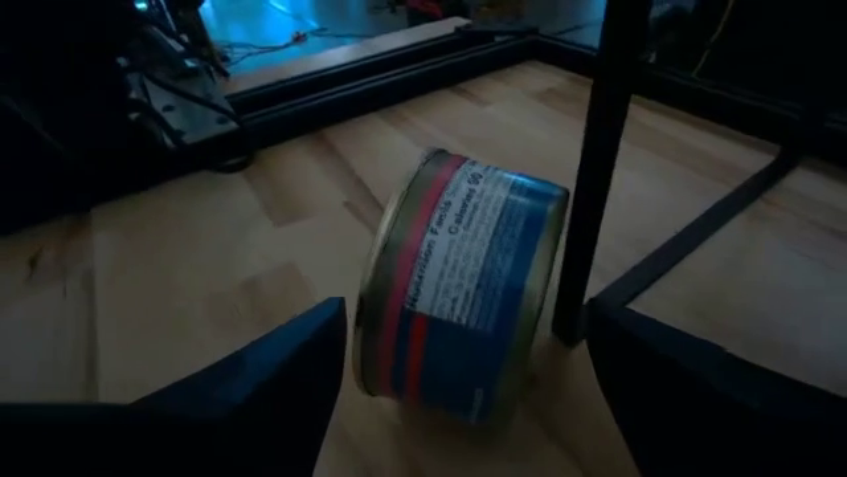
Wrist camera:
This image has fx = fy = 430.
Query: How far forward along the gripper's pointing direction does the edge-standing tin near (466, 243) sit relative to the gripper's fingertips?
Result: About 0.3 inches.
